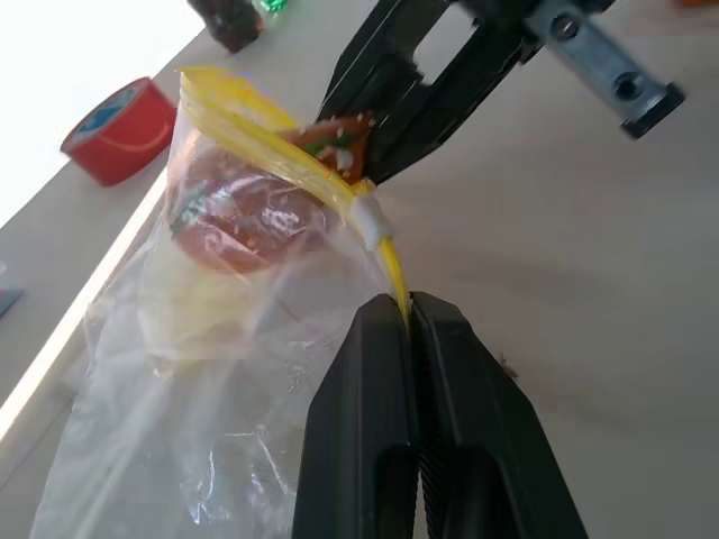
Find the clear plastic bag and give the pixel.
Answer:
(201, 381)

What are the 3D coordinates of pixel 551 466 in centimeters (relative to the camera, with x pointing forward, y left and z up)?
(5.9, -2.5, -2.6)

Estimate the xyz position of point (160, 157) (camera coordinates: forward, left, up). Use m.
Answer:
(0.429, 0.198, 0.114)

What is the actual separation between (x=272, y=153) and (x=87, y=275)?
0.29m

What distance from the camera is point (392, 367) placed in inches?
2.71

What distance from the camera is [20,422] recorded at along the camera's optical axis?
26.0 centimetres

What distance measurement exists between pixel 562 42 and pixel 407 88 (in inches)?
1.81

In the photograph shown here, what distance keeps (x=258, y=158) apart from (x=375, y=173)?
3.9 cm

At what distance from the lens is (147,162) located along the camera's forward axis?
437mm

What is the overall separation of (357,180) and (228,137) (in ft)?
0.13

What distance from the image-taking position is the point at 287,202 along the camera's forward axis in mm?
134

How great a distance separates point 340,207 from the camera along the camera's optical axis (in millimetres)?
124

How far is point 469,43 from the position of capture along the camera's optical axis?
12.9 centimetres

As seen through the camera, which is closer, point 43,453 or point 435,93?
point 435,93

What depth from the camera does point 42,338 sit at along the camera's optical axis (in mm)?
317

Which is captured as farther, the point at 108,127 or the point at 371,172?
the point at 108,127

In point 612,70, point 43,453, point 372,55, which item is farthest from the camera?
point 43,453

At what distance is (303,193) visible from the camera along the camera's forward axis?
0.13 meters
